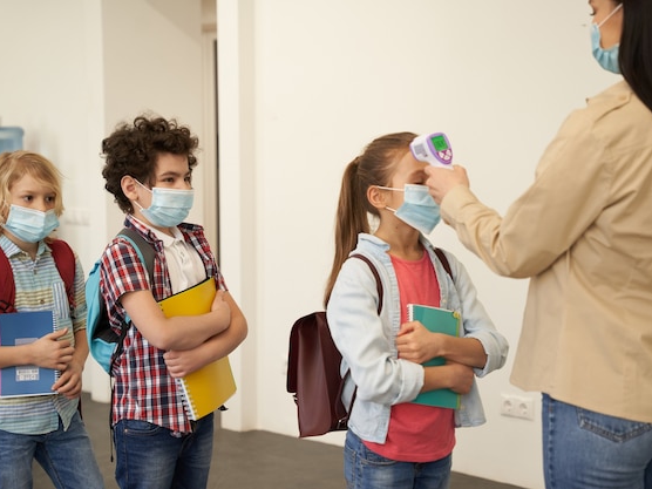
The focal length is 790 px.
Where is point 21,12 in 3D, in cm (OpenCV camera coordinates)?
(-195, -149, 510)

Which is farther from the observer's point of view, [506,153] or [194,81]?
[194,81]

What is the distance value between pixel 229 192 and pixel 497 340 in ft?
7.97

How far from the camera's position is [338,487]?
358cm

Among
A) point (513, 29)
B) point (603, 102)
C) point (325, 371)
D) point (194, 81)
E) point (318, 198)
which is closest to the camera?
point (603, 102)

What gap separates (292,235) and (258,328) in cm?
56

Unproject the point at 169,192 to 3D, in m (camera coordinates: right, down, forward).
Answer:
(-0.44, -0.14, 2.22)

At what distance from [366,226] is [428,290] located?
11.5 inches

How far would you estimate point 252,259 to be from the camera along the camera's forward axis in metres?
4.27

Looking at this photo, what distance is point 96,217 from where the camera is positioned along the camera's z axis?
468 cm

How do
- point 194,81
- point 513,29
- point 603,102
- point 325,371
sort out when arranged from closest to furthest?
point 603,102 → point 325,371 → point 513,29 → point 194,81

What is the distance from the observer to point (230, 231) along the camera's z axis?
4.25m

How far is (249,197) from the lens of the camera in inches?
167

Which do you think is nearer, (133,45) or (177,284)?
(177,284)

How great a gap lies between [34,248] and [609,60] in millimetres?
1747

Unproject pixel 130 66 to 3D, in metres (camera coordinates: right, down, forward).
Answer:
(-1.16, -1.06, 4.72)

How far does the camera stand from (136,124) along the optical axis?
2278 mm

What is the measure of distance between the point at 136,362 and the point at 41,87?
343cm

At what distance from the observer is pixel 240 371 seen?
4.27 meters

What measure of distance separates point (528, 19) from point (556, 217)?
2.23 metres

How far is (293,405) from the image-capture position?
429 centimetres

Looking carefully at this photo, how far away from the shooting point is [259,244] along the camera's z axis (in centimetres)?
428

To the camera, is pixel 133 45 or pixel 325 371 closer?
pixel 325 371
